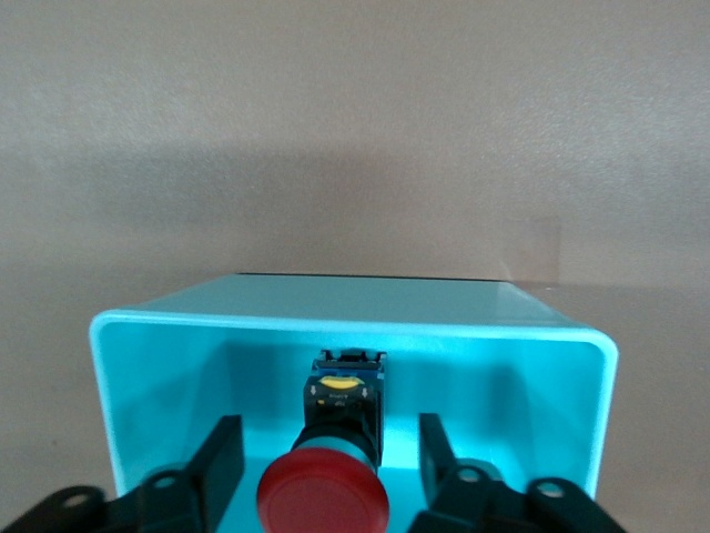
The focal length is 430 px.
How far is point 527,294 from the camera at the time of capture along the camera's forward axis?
0.546 ft

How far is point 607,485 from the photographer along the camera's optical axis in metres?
0.197

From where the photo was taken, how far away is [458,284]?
0.564ft

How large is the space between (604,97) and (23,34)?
230 mm

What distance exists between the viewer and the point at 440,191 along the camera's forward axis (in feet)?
0.565

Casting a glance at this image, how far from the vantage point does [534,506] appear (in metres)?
0.101

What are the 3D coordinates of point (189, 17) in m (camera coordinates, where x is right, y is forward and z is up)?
(-0.066, 0.166, 0.099)

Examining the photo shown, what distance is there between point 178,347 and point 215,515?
59 mm

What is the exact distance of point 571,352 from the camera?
12.9cm

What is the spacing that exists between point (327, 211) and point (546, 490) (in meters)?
0.123

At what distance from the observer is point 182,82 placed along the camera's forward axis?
0.564ft

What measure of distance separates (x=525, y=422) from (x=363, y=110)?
0.137 metres

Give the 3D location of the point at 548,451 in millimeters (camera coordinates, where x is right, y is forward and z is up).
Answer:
(64, 143, -60)

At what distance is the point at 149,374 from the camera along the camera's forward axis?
0.141 meters

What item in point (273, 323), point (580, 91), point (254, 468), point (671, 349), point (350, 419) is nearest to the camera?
point (273, 323)

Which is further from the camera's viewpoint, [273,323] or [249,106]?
[249,106]

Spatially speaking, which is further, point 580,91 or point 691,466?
point 691,466

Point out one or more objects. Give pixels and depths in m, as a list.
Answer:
- red button (324, 504): 0.115 m
- cyan box (333, 323): 0.116 m
